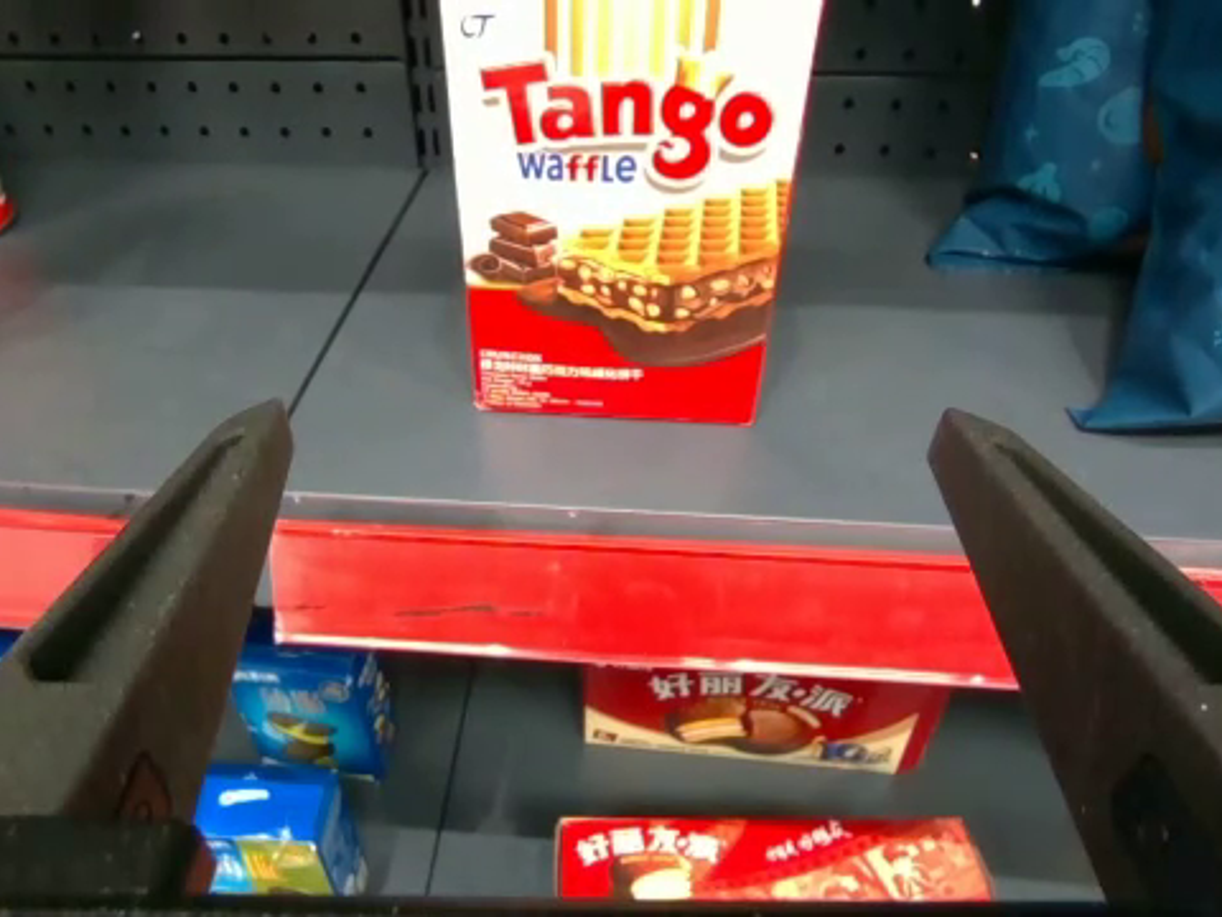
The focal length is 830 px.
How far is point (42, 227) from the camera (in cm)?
43.7
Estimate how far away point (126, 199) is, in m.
0.467
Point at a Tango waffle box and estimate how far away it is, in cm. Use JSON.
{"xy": [627, 100], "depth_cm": 24.7}
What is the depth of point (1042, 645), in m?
0.096
